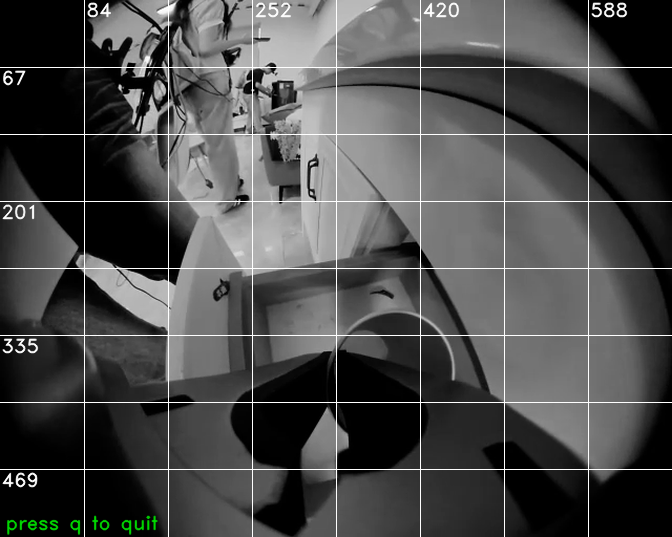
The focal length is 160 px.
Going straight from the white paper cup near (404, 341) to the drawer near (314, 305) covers 0.125 meters.
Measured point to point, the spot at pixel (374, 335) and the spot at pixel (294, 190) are 1.318 meters apart.
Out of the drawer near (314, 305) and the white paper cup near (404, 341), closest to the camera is the white paper cup.
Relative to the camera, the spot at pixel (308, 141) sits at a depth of 0.401 meters.
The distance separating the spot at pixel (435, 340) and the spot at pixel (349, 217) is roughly 0.187 meters.
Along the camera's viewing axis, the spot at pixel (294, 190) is 1.154 meters out.
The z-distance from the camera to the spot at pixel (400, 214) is 0.117 meters.
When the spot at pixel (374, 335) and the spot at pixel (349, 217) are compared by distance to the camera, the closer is the spot at pixel (374, 335).
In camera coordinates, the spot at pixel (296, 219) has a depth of 0.986 meters.
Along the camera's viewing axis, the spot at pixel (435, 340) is 0.104 meters out.
